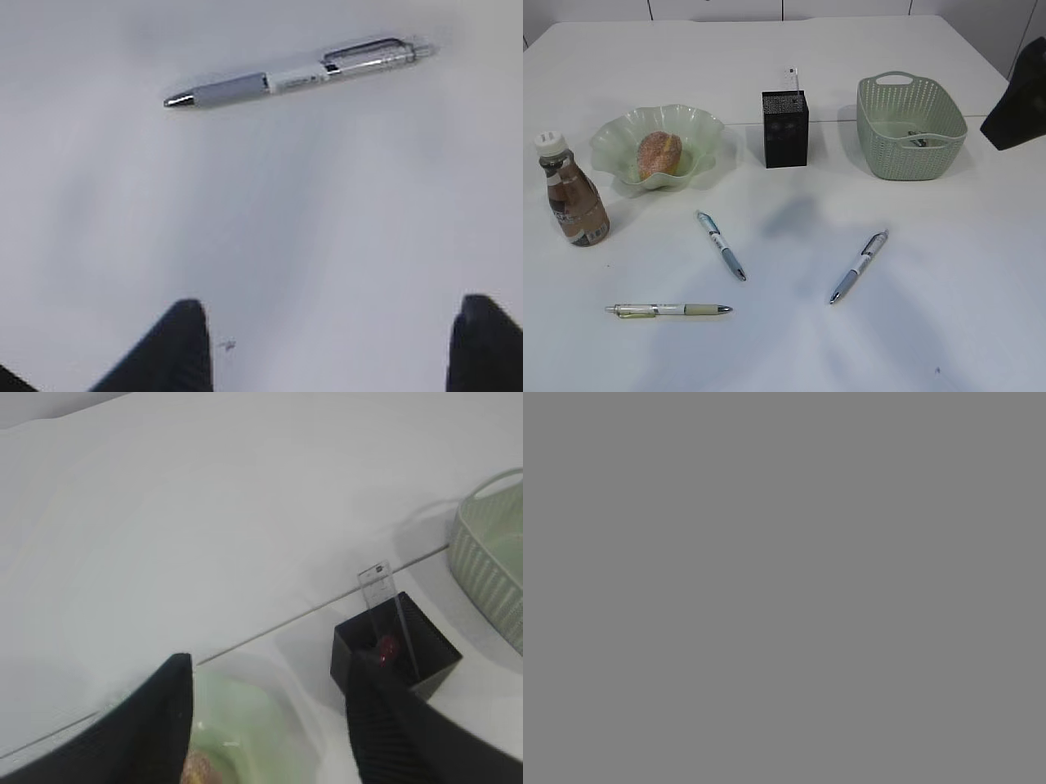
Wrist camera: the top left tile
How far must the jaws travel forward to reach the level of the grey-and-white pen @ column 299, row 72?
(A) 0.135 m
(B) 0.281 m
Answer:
B
